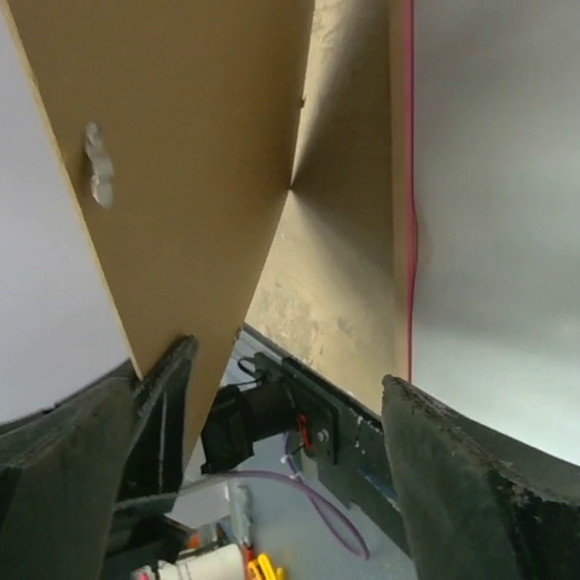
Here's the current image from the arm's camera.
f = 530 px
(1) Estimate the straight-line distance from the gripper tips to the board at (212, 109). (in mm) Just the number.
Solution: 163
